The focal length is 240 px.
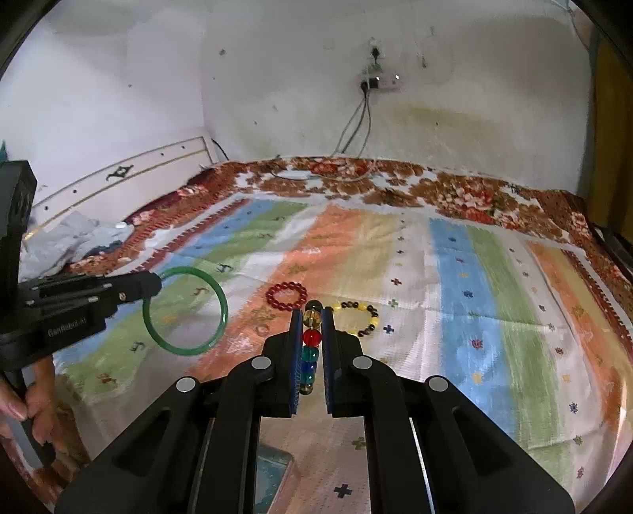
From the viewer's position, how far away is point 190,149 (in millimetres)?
1087

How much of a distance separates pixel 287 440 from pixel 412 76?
116.9 centimetres

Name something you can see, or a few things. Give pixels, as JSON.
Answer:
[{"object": "bangle", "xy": [186, 350]}, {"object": "multicoloured bead bracelet", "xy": [311, 336]}, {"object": "red bead bracelet", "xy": [271, 297]}, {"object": "yellow-and-black bead bracelet", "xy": [374, 316]}]

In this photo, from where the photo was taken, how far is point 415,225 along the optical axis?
0.619 m

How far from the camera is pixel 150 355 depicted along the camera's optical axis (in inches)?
10.71

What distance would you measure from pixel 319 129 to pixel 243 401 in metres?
1.151

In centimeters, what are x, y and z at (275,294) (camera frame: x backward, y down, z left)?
(-41.0, 6.1, 6.9)

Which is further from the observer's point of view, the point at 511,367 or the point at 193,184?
the point at 193,184

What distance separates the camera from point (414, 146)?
91.0 centimetres

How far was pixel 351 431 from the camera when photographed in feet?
0.677

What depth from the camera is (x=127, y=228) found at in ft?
2.090

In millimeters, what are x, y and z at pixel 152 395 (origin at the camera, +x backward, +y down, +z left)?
(-221, 173, 207)

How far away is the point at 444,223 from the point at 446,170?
1.365 feet

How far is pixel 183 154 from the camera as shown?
3.428 feet

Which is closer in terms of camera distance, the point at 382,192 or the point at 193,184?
the point at 382,192

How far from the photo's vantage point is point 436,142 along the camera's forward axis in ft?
2.821

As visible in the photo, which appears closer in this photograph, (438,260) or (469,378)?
(469,378)

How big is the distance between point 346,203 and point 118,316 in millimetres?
700
